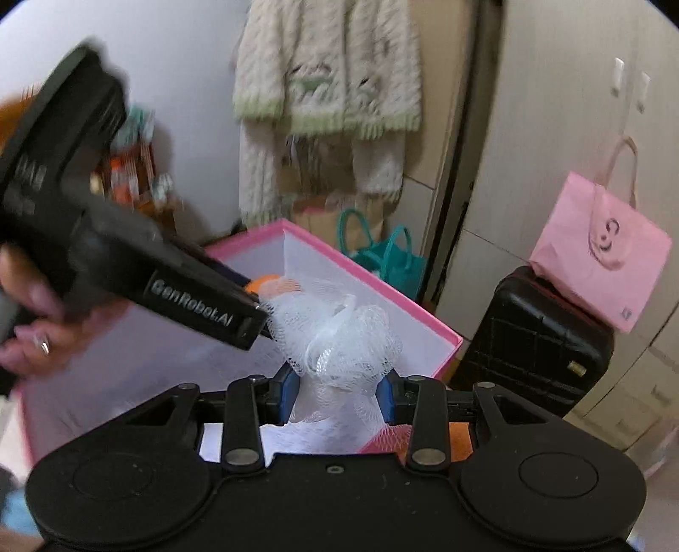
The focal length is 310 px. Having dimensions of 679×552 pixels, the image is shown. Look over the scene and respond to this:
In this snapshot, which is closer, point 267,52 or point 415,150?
point 267,52

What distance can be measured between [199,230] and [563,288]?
147.5cm

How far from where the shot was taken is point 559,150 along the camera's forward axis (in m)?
0.575

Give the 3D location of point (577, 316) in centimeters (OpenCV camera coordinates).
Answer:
(57.3, 5.0, 58.4)

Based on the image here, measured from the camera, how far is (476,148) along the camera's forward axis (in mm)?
874

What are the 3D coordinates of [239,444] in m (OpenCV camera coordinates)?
(-0.020, 0.032, 0.061)

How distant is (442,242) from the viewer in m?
1.054

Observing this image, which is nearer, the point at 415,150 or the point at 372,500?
the point at 372,500

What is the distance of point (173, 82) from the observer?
3.080 ft

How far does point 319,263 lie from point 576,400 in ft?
2.374

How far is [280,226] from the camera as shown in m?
0.306

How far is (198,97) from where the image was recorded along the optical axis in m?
1.046

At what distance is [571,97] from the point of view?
481 mm

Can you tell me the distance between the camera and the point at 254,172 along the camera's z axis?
0.832 m

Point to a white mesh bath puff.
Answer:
[340, 340]

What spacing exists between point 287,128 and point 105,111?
74.7 cm

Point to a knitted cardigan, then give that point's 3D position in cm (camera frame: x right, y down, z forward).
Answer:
(327, 85), at (-1.7, -53.9, 69.1)

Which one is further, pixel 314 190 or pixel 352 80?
pixel 314 190

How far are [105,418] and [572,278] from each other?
2.765 feet
